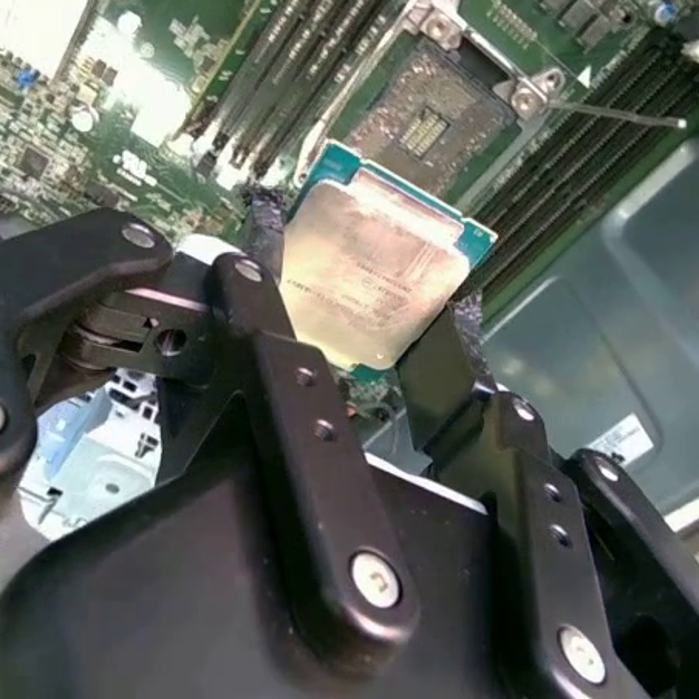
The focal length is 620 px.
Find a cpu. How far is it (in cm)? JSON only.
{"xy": [385, 254], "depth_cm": 13.9}
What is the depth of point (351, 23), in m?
0.236
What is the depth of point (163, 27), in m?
0.241
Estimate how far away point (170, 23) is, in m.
0.240
